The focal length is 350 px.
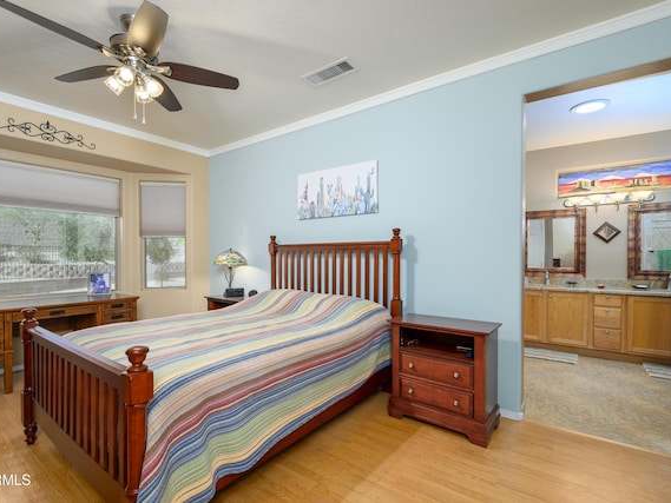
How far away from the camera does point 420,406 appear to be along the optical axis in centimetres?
247

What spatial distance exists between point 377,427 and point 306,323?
0.89m

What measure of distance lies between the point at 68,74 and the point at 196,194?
268cm

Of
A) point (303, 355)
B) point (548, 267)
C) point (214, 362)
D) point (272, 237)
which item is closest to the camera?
point (214, 362)

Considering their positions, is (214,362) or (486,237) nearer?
(214,362)

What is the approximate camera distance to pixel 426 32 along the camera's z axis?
2.32 m

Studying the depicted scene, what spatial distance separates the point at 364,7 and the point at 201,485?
263 centimetres

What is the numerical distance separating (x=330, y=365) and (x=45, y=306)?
282 cm

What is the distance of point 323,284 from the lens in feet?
11.6

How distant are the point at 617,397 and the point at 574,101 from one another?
8.87 ft

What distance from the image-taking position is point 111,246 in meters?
4.31

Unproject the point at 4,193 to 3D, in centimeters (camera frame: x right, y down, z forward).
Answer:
(-340, -59, 342)

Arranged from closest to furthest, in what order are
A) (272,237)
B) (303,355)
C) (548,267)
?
1. (303,355)
2. (272,237)
3. (548,267)

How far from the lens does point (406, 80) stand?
298 centimetres

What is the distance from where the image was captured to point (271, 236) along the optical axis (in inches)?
158

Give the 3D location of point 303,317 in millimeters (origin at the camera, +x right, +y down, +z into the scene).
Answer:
(-269, 551, 2867)

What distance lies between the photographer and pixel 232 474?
1623 millimetres

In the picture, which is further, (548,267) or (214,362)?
(548,267)

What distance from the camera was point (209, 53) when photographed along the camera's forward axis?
8.13 ft

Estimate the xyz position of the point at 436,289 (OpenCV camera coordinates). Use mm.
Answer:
(853, 320, 2954)

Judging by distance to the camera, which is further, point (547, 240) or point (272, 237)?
point (547, 240)

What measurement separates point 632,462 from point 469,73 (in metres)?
2.81

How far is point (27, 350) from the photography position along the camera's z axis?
2169mm
